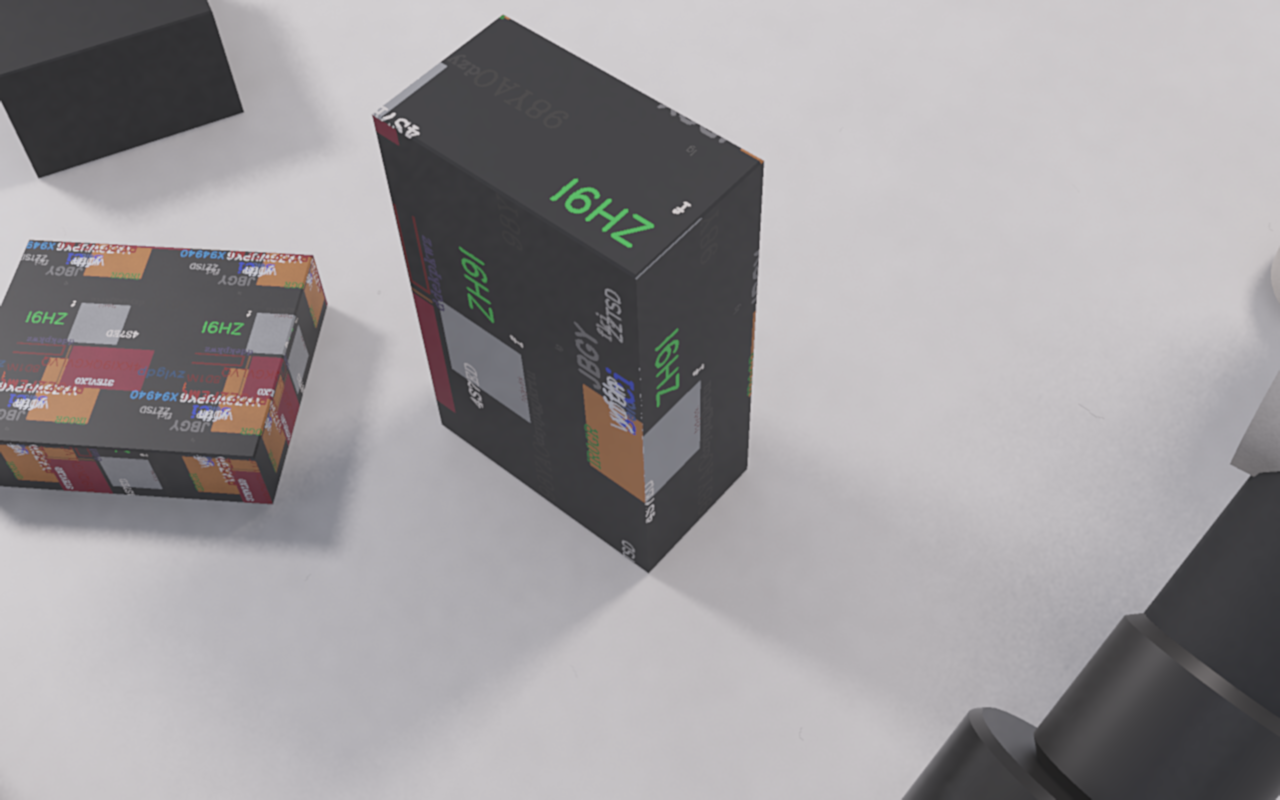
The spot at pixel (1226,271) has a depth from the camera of 0.642 meters.
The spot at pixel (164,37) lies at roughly 0.664 meters from the camera.
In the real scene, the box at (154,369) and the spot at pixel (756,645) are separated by 0.249 meters, point to point.
